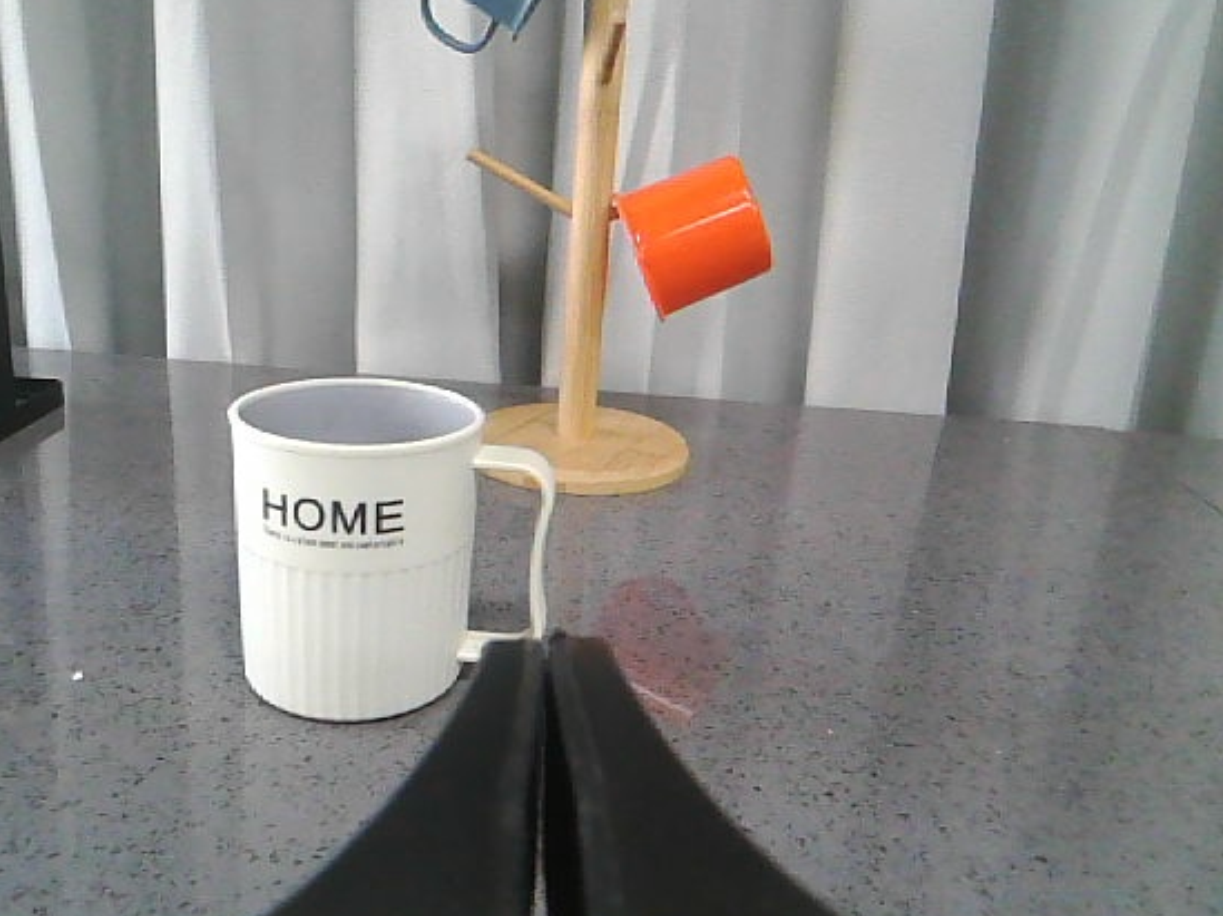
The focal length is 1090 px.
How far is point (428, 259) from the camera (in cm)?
75.3
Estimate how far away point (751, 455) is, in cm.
64.3
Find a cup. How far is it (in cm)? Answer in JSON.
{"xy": [355, 551], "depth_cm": 33.5}
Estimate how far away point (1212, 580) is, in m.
0.510
